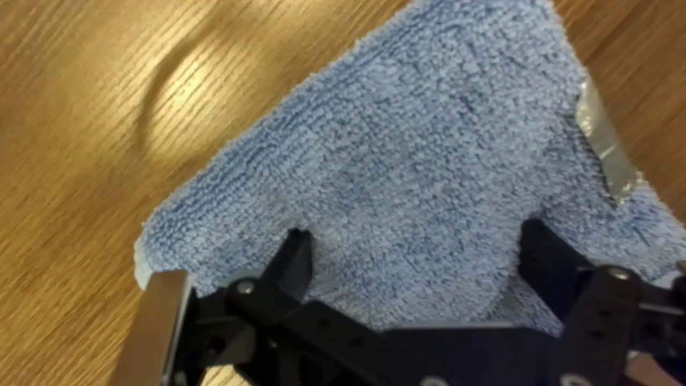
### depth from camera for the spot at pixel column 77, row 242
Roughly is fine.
Close to 161 mm.

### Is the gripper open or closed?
It is open.

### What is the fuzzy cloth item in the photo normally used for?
It is normally used for wiping or drying things.

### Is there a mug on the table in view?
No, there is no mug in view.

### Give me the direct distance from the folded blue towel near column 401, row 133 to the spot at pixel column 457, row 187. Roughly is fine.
Estimated: 30 mm.

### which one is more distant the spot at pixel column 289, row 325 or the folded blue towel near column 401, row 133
That's the folded blue towel near column 401, row 133.

